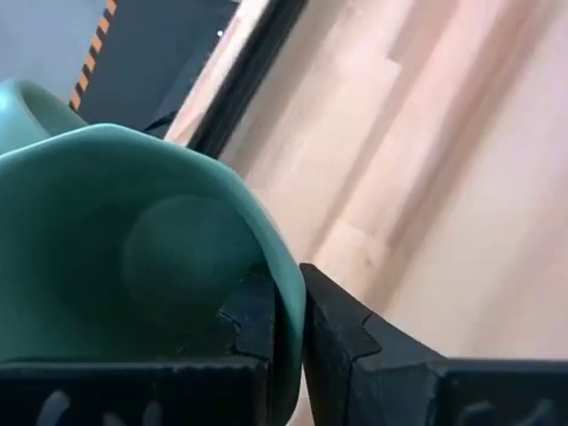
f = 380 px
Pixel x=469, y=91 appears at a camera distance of 26.9 cm.
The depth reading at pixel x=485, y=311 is 21.9 cm.
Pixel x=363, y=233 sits 26.8 cm from the camera.
